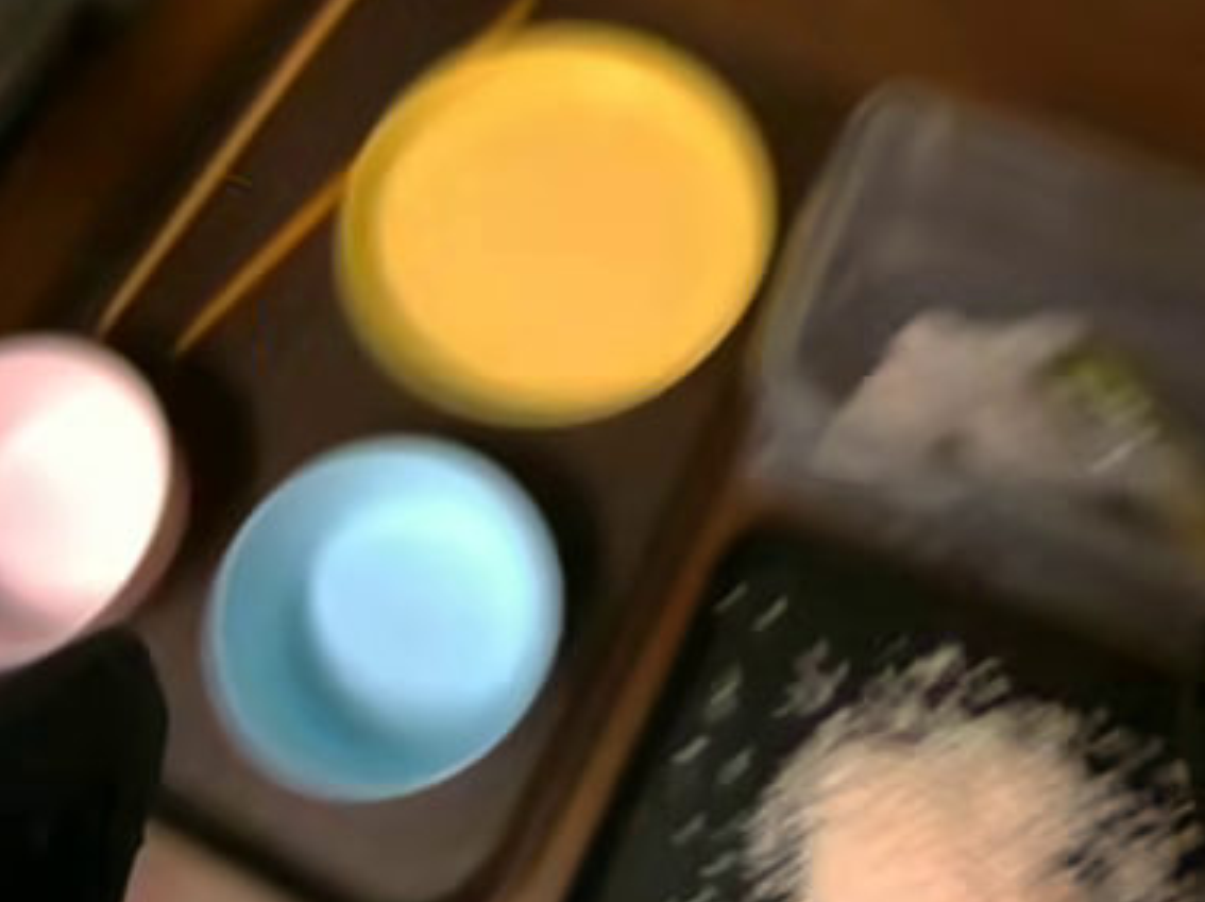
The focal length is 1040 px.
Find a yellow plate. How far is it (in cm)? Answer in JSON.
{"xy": [556, 211], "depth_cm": 47.0}
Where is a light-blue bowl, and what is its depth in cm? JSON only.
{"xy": [387, 588], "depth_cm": 40.3}
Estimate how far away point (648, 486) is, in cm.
42.4
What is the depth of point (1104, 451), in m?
0.397
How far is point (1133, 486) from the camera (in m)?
0.391
